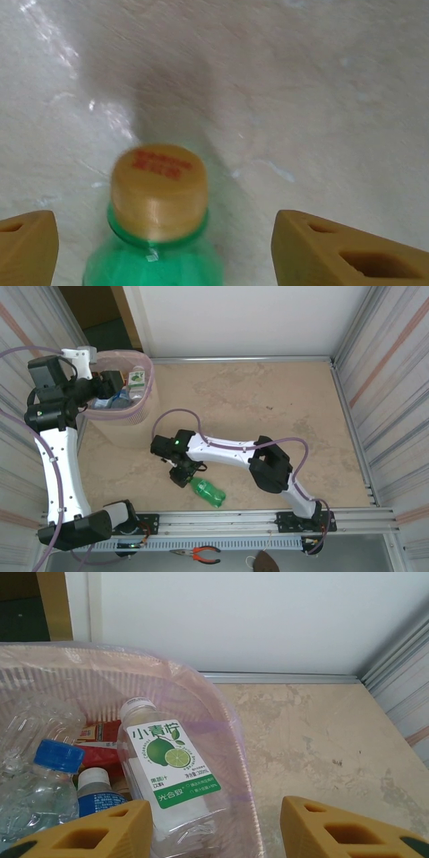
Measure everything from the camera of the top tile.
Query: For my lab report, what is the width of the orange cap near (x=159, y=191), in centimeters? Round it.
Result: 3 centimeters
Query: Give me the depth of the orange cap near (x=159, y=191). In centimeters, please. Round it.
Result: 10 centimeters
